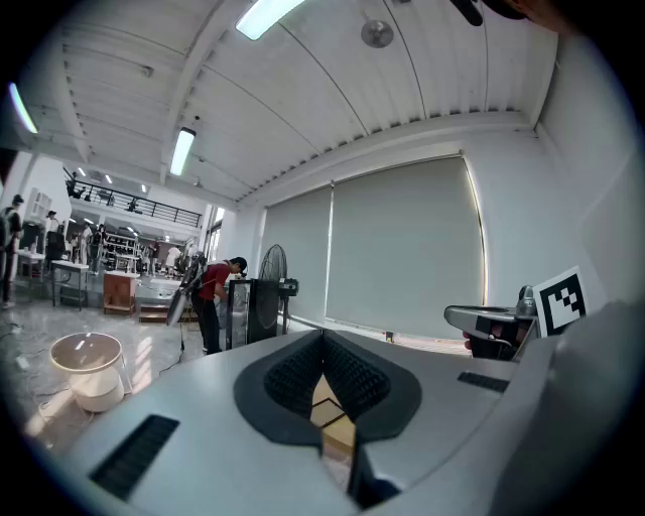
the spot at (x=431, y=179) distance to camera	5.0 ft
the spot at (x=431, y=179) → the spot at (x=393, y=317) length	5.7 ft
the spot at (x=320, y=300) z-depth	7.2 ft
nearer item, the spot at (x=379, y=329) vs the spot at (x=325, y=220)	the spot at (x=379, y=329)
